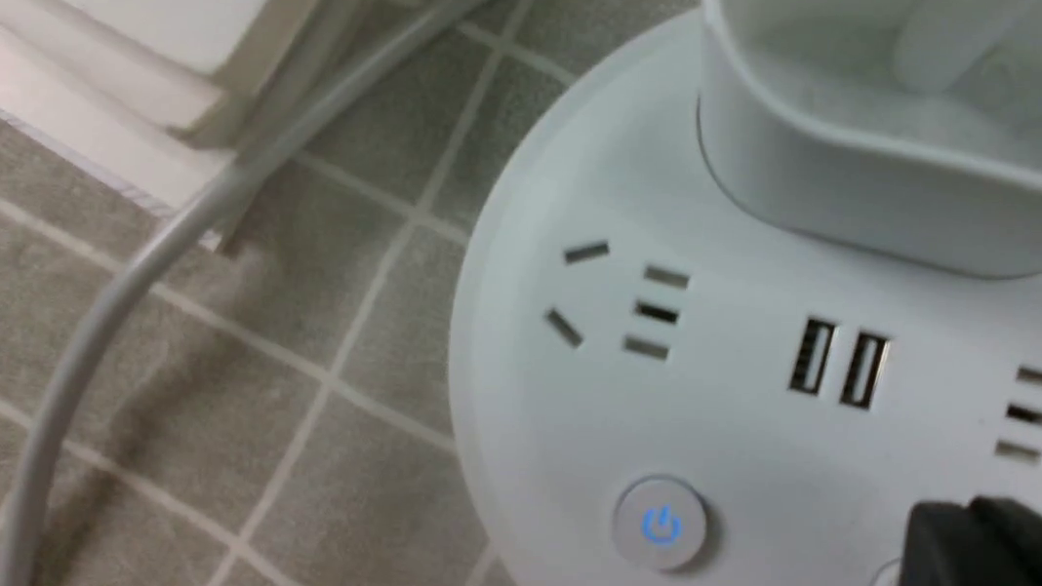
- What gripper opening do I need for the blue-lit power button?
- 0.6 inches
